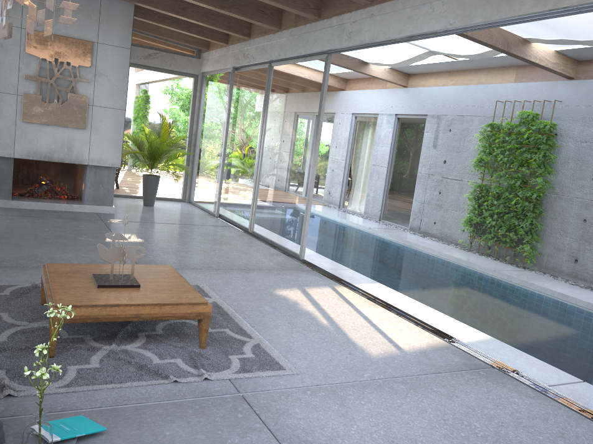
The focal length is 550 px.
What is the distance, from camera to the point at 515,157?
930cm

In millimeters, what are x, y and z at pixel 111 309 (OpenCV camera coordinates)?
(-1196, 566, 3586)

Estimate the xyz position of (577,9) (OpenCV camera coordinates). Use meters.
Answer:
(1.99, -1.51, 3.90)

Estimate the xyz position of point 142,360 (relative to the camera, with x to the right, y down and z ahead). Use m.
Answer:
(-1.01, 0.91, 3.62)

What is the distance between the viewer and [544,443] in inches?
127

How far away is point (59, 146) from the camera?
28.4 feet

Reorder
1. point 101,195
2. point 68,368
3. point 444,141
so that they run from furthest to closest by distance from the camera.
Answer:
point 444,141 → point 101,195 → point 68,368

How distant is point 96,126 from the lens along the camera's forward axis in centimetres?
884

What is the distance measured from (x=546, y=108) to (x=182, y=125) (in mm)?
6974

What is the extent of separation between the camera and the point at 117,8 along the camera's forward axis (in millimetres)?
8661

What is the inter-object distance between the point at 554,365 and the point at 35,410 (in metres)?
4.07

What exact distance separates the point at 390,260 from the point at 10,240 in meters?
5.28

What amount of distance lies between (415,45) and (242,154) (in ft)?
11.8

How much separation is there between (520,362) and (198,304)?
2.70 metres

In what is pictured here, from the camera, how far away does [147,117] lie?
36.9ft

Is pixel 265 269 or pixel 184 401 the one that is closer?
pixel 184 401

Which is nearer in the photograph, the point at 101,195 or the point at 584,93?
the point at 584,93

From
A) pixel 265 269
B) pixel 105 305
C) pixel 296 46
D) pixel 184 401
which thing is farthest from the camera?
pixel 296 46

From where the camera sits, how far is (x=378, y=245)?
9876 mm

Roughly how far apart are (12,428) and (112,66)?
718cm

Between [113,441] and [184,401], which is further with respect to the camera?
[184,401]

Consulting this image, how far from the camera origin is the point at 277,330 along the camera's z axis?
15.0ft

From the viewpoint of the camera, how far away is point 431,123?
11.4 metres
